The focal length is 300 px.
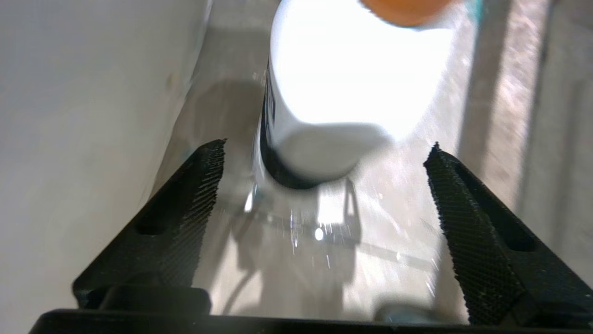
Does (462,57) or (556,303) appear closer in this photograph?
(556,303)

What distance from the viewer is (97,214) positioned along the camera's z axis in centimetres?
22.1

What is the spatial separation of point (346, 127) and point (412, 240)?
27.9 cm

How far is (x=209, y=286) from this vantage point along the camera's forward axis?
0.296 metres

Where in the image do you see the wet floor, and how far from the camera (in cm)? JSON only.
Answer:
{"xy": [324, 240], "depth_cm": 31.8}

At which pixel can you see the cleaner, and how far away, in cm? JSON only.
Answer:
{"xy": [342, 93], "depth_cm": 8.8}

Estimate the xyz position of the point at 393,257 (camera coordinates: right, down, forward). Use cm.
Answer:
(10.4, 9.9, 32.7)

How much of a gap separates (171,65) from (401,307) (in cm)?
33.7

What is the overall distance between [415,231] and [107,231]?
30.4 cm

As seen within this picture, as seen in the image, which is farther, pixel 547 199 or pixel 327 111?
pixel 547 199

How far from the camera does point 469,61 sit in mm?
379

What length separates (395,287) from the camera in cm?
32.2

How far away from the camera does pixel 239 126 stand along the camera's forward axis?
318mm

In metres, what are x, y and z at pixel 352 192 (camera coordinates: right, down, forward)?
(0.060, 0.028, 0.329)

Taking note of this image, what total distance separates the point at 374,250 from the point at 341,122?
264mm

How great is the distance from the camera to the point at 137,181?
0.875 feet

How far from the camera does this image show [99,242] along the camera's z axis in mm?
238

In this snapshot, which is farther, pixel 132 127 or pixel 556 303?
pixel 132 127

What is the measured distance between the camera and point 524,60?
32.7 centimetres
